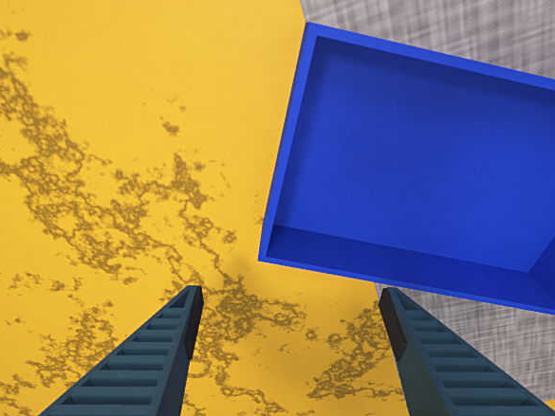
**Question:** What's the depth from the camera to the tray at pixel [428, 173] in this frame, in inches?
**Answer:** 6.2

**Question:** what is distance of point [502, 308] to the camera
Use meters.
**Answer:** 0.201

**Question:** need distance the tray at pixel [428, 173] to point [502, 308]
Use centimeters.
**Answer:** 10.8

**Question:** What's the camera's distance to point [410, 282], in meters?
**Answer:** 0.154

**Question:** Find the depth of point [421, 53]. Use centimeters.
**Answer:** 10.9

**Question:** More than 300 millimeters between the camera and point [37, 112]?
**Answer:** No

